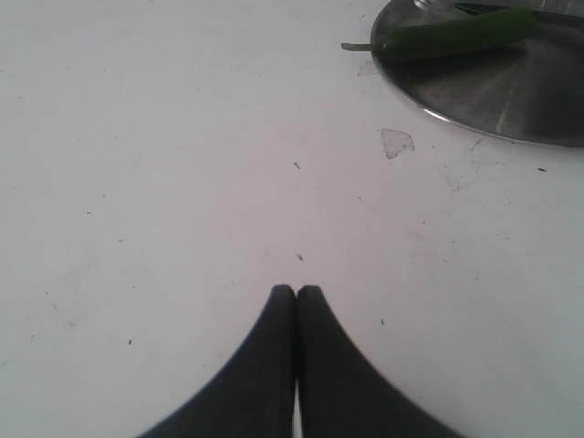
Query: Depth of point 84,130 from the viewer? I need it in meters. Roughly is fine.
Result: 0.35 m
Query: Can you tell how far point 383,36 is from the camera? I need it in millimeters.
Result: 358 mm
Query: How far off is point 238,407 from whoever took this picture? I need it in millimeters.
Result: 66 mm
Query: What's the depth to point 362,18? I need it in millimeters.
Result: 429 mm
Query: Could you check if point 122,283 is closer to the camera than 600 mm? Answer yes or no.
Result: Yes
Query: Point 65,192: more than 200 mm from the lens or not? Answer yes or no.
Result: Yes
